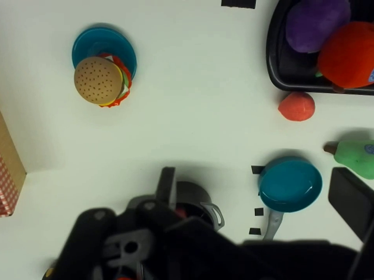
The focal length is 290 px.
- camera range to the burger located at (x=99, y=81): 41.1 cm
- depth of the pot located at (x=195, y=190): 51.4 cm
- the spot at pixel (x=263, y=167) depth from viewpoint: 53.4 cm
- measured distance the burger located at (x=99, y=81) to the spot at pixel (x=99, y=40): 8.1 cm
- camera range to the spot at pixel (x=260, y=230): 60.3 cm
- range to the spot at pixel (x=23, y=87): 47.7 cm
- the spot at pixel (x=250, y=86) depth value: 46.8 cm
